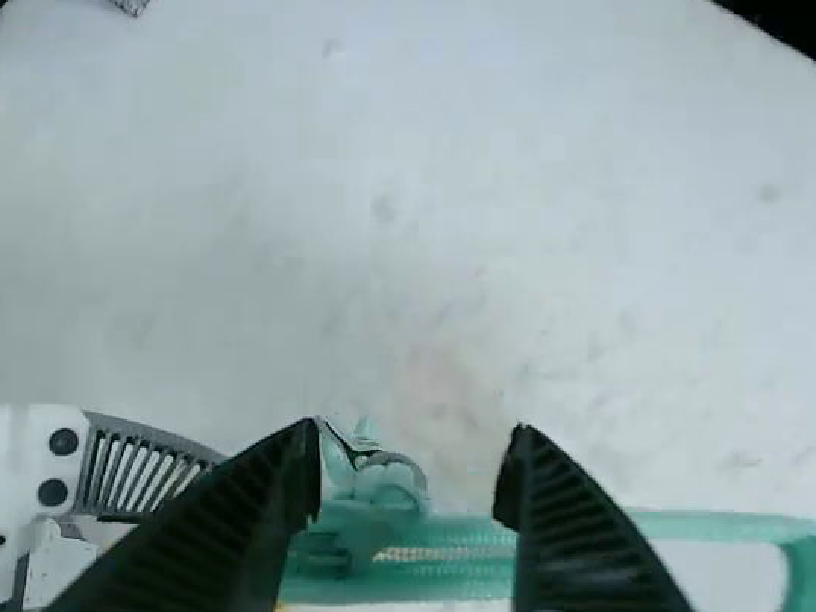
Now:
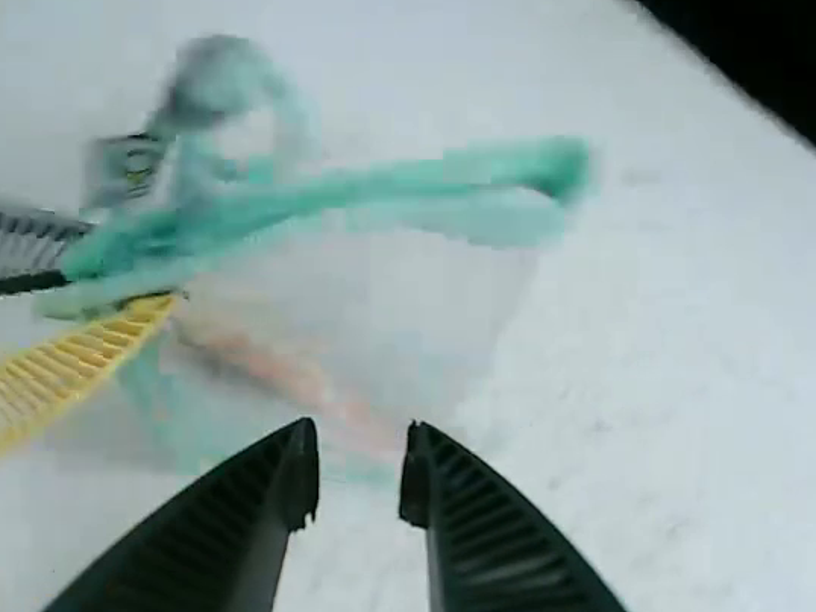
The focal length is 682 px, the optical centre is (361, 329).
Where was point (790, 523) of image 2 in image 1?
out of view
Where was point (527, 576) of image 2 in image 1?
on the gripper
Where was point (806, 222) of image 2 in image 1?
out of view
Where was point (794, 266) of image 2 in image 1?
out of view
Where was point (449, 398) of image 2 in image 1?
hidden
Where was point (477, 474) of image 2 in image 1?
on the gripper
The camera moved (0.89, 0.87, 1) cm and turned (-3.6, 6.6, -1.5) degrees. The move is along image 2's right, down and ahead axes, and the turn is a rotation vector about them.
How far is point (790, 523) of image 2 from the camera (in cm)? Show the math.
Match in image 1: out of view, so can't triangulate
Depth ≈ 35.8 cm
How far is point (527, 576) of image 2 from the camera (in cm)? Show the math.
Match in image 1: it moves with the camera, so can't triangulate
Depth ≈ 9.0 cm
